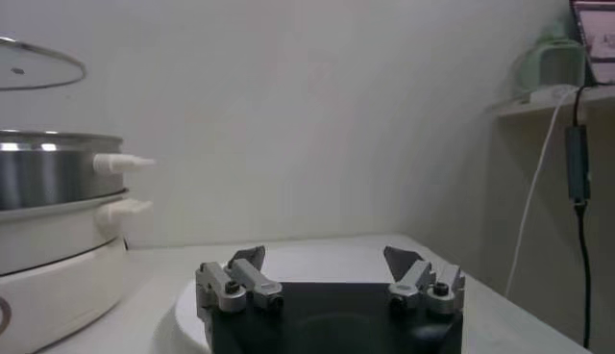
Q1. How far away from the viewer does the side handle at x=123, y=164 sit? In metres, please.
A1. 0.374 m, roughly.

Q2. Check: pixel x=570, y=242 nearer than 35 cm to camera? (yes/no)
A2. No

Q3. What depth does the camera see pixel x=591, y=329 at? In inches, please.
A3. Somewhere near 29.5 in.

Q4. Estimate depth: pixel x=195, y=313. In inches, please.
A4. It's roughly 13.8 in from the lens.

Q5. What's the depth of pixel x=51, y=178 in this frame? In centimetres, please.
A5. Maybe 31.6 cm.

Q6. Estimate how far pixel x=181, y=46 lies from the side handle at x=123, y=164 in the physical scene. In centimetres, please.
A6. Best guess: 38.0 cm.

